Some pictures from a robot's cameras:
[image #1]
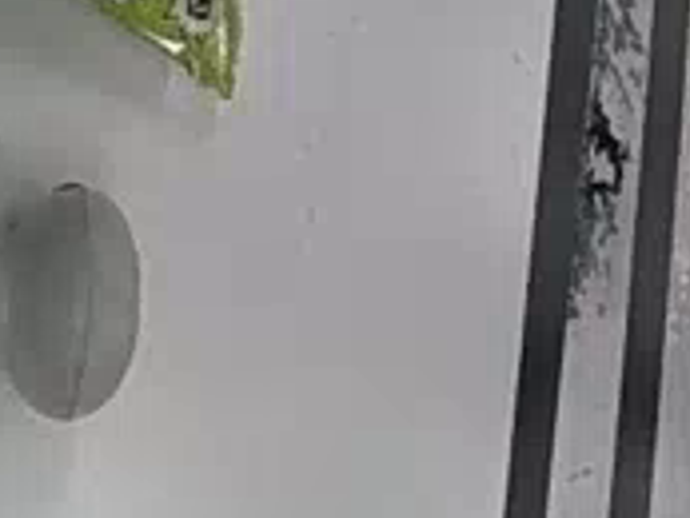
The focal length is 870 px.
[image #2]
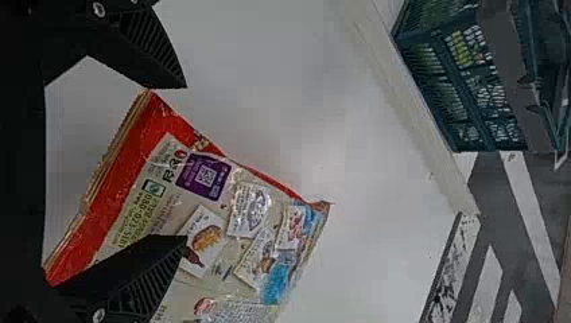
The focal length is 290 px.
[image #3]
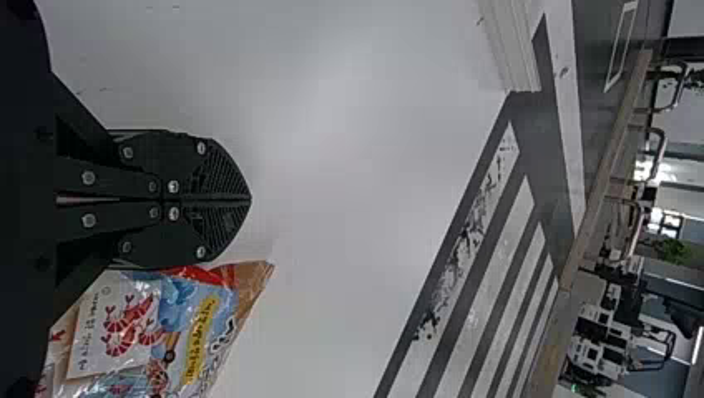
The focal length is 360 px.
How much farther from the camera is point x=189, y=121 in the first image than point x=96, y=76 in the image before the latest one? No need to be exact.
118 mm.
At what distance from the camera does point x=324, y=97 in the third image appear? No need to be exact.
269 mm.
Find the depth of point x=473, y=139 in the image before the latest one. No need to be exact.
563 mm.
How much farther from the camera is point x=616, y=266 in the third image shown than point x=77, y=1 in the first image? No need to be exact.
5743 mm.
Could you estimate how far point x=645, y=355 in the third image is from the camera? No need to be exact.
10360 mm.
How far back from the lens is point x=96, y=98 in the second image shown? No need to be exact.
221 mm.
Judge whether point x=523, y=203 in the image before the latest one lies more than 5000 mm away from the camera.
No.
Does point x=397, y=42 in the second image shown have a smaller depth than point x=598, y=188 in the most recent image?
Yes.
